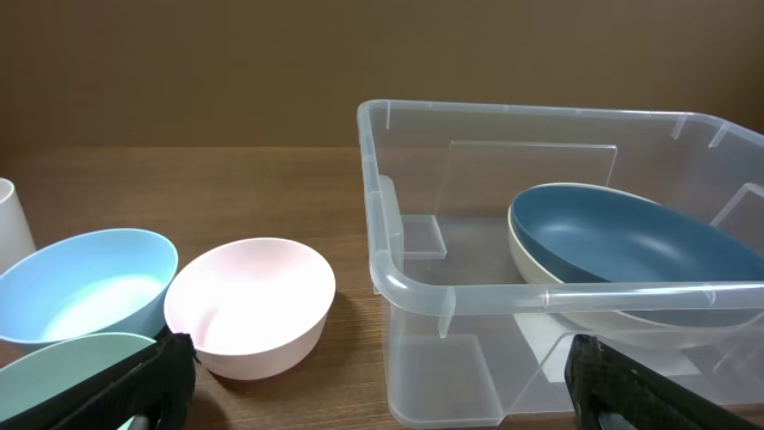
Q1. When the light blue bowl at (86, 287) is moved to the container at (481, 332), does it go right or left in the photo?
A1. right

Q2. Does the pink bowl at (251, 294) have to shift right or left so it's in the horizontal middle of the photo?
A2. right

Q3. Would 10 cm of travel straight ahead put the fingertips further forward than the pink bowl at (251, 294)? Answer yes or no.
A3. no

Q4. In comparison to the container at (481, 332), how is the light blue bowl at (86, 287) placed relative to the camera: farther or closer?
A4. farther

